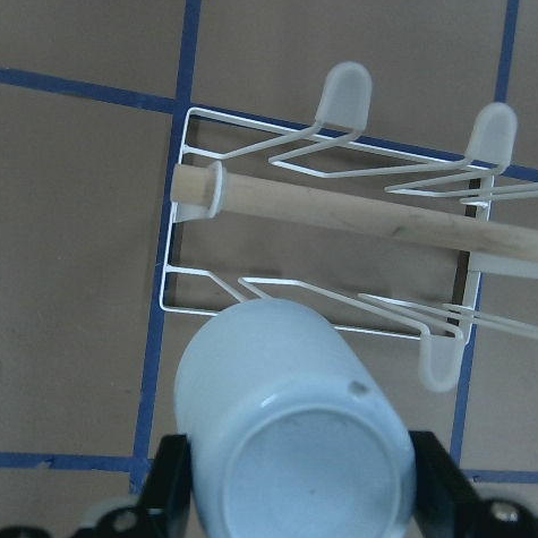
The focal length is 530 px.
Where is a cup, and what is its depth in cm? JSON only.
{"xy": [304, 450], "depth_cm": 13.5}
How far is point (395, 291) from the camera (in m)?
0.384
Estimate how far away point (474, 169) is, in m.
0.390
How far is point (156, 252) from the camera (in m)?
0.346
